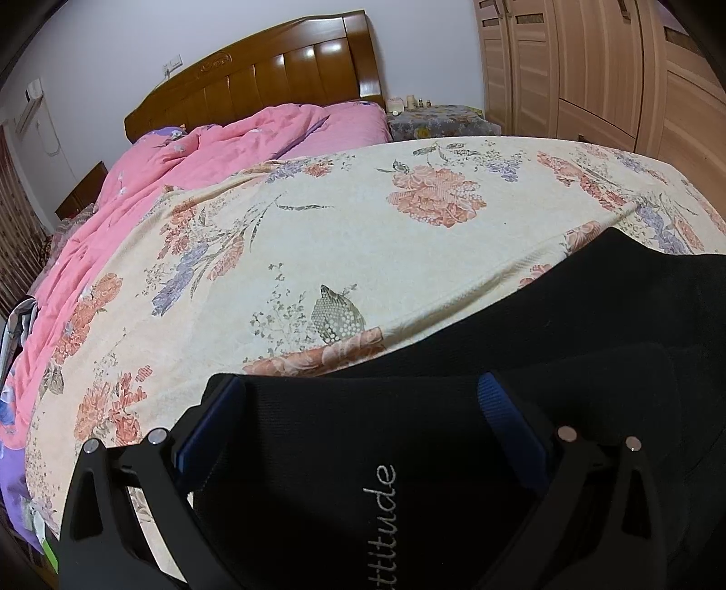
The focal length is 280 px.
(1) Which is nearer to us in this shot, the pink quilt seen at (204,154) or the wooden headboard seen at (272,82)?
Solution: pink quilt
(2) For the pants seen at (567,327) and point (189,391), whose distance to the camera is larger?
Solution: point (189,391)
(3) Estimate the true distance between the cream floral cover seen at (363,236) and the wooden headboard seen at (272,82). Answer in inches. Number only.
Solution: 58.9
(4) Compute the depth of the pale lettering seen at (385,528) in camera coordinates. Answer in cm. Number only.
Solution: 7.6
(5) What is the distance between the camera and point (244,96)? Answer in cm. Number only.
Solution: 114.6
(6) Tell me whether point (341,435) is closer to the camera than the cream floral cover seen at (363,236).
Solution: Yes
